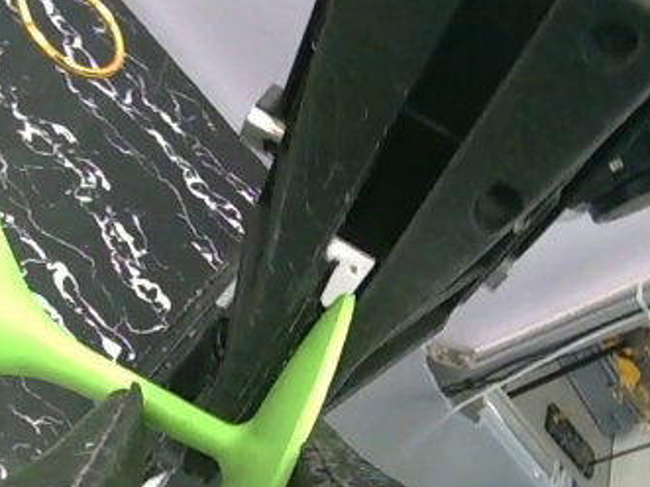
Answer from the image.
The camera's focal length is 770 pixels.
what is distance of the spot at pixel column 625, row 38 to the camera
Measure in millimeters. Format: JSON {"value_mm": 131}
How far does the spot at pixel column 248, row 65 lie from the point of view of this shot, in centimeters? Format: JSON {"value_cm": 88.0}
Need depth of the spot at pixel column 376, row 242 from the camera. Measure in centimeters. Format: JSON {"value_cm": 20.4}
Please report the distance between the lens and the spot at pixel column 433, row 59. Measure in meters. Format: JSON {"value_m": 0.164}
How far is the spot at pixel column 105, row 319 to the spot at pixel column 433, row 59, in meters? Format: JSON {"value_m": 0.518}
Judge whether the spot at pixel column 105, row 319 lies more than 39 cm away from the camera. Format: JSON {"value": true}
